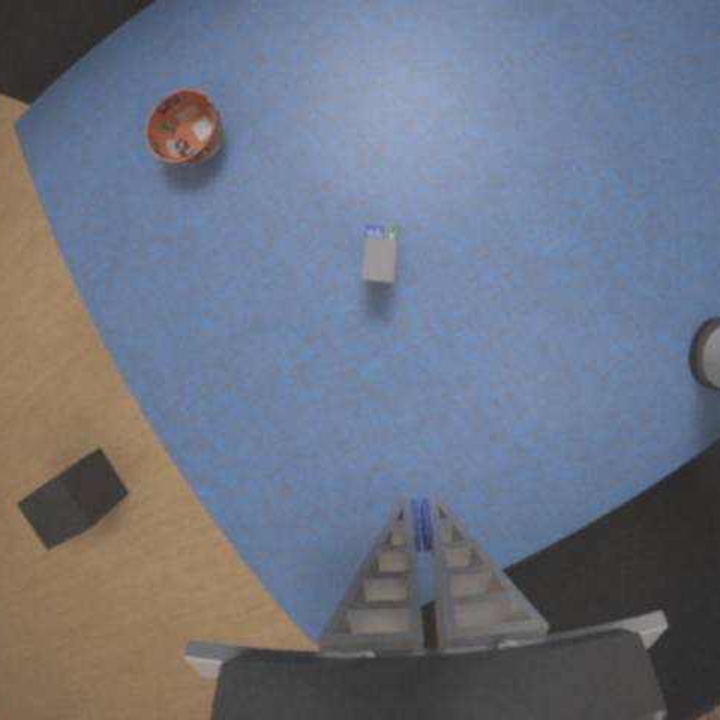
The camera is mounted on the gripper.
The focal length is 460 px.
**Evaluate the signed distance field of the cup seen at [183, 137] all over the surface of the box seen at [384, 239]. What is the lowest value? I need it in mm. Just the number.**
180

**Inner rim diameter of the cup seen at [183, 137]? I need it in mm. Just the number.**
74

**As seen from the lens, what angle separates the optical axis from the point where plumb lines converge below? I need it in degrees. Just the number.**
11

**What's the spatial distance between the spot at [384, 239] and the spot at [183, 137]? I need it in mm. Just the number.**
266

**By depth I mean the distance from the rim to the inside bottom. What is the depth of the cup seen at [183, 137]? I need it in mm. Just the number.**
48

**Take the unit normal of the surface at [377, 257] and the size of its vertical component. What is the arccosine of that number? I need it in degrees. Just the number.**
0

